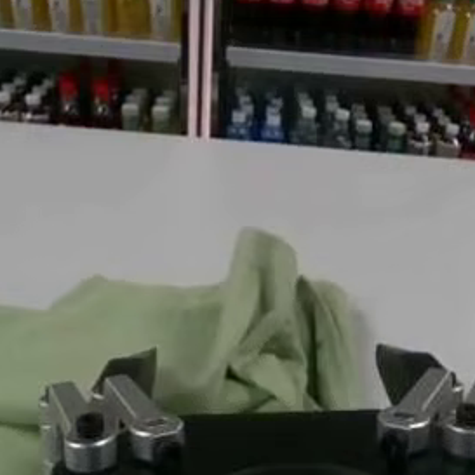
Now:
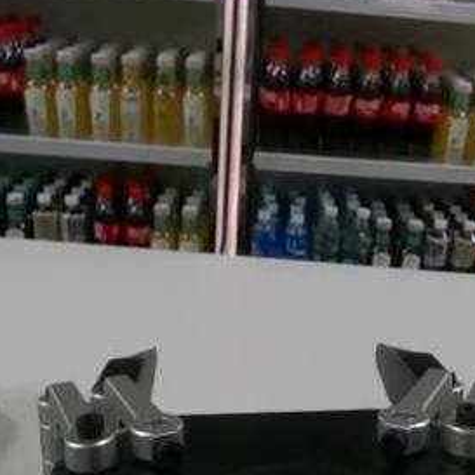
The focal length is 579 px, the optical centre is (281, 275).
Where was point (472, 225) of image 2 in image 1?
[454, 128]
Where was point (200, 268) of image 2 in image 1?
[162, 149]
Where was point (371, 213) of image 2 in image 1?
[350, 115]
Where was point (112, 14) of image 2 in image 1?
out of view
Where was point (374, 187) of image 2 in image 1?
[354, 87]
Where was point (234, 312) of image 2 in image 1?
[197, 190]
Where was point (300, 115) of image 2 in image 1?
[275, 6]
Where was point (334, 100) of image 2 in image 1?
out of view
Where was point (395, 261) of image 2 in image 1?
hidden
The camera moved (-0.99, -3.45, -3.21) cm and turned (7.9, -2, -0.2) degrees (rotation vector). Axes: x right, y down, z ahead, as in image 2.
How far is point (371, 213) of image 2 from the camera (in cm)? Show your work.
Same point in image 1: (350, 115)
Lens distortion: small
Corrected for the turn = (350, 115) rotated by (-7.9, 2, 0.2) degrees = (369, 198)
Parallax in y = 198 - 213 = -15 px
Pixels from centre = 198 - 275 = -77 px
Depth = (focal length * move down - pixels from centre * move ahead) / parallax = (579 * (-3.45) - (-77) * (-3.21)) / (-15) = (-1997.55 - 247.17) / (-15) = -2244.72 / (-15) = 149.6 cm
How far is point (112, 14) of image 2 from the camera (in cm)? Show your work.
Same point in image 1: out of view, so can't triangulate
Estimated depth ≈ 152.3 cm
